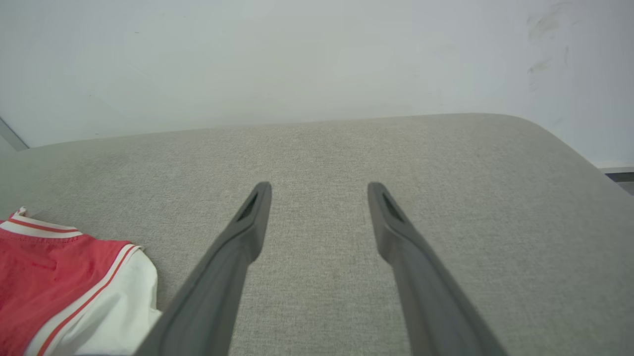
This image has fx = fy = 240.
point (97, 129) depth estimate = 648 mm
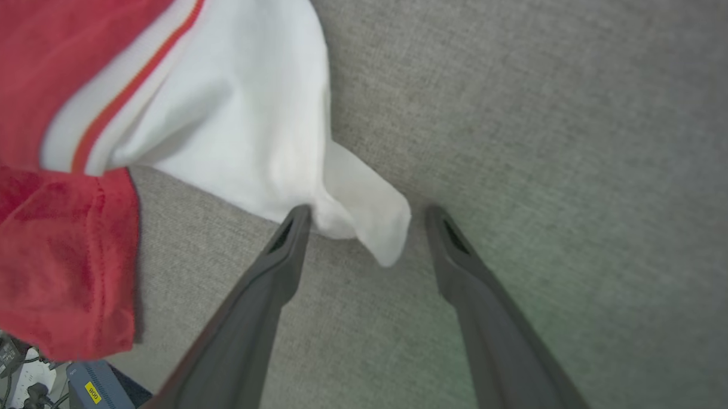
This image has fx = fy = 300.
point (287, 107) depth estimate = 89 mm
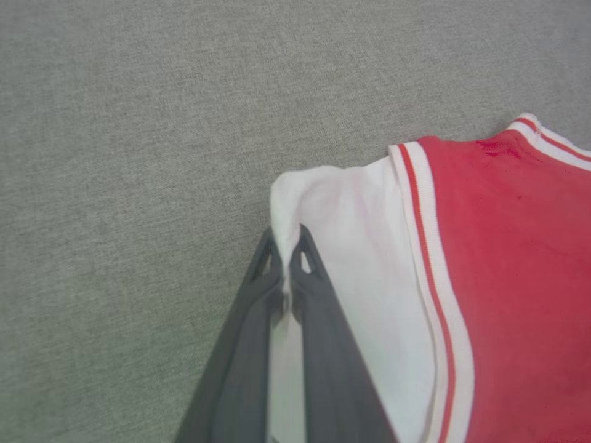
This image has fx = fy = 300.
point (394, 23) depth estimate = 194 mm
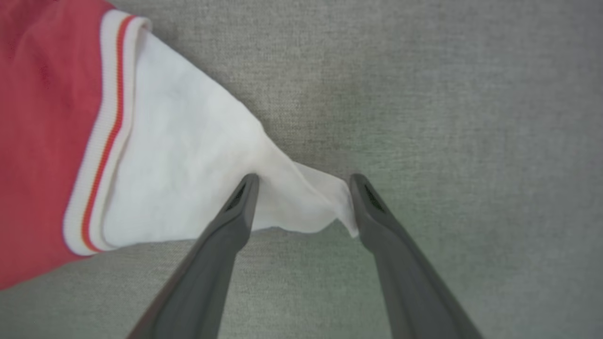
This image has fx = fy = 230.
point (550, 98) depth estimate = 101 mm
